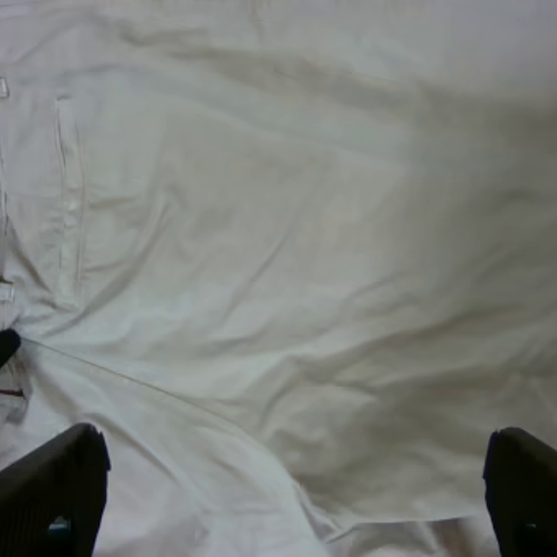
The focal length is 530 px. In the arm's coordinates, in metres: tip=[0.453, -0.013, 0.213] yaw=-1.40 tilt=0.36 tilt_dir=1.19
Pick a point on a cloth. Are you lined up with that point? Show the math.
Cloth: at (392, 212)
Going straight down, the gripper lands at: (416, 231)
Gap right in the image ≈ -0.013 m
Gap up in the image ≈ 0.010 m
Image right, in the arm's axes = (cos(yaw), sin(yaw)) = (cos(-1.40), sin(-1.40)) = (0.170, -0.985)
Image up, in the arm's axes = (-sin(yaw), cos(yaw)) = (0.985, 0.170)
Move = gap right × image right + gap up × image up = -0.013 × (0.170, -0.985) + 0.010 × (0.985, 0.170) = (0.008, 0.015) m
New position = tip + move = (0.453, -0.013) + (0.008, 0.015) = (0.461, 0.002) m
Length of the move = √(0.008² + 0.015²) = 0.017 m
Lined up (within 0.02 m)? 0.017 < 0.02, so yes
